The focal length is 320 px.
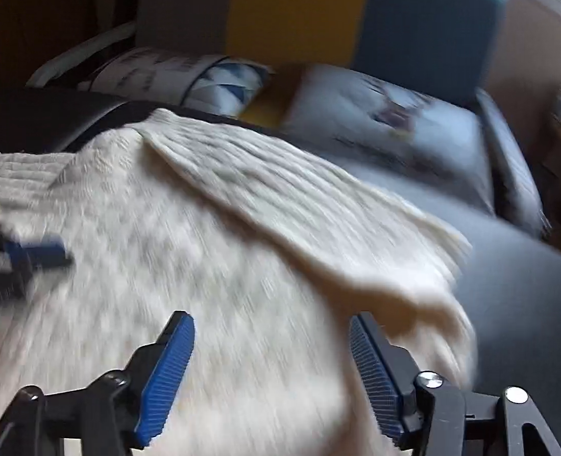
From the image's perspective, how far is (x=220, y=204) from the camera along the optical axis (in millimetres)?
280

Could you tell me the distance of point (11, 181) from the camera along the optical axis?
0.266 m

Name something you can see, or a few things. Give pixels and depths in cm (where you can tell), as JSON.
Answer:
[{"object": "knit", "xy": [302, 212], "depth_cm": 29.2}, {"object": "bare seat", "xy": [542, 309]}, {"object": "sweater", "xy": [190, 294], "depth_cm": 22.9}]

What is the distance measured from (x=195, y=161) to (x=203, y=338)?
0.612 feet

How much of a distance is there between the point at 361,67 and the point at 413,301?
716 mm

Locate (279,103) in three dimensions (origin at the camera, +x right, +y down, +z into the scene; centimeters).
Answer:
(0.0, -33.6, 80.6)

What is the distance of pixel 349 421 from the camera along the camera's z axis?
176 millimetres

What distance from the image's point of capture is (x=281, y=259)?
25.3 centimetres

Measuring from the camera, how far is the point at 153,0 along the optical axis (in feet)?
2.524

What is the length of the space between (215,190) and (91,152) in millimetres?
155

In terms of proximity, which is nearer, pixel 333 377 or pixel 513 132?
pixel 333 377

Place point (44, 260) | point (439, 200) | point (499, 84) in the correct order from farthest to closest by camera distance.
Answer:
point (499, 84) > point (439, 200) > point (44, 260)

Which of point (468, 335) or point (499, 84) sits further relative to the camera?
point (499, 84)

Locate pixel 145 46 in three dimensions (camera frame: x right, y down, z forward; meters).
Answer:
(-0.456, -0.623, 0.873)

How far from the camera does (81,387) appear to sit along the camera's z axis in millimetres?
163

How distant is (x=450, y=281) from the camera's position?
26.2 cm

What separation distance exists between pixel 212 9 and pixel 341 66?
423mm

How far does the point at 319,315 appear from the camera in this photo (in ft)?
0.747
